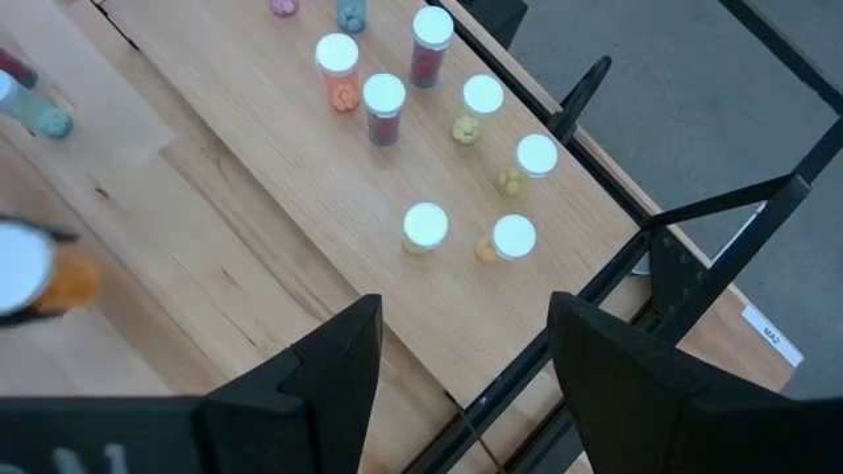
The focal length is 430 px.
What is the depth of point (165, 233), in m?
0.339
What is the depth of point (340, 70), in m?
0.264
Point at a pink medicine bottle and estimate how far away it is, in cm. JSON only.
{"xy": [431, 21], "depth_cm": 27.6}
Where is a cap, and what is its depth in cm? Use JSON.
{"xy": [536, 153], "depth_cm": 27.0}
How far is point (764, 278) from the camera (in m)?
1.334
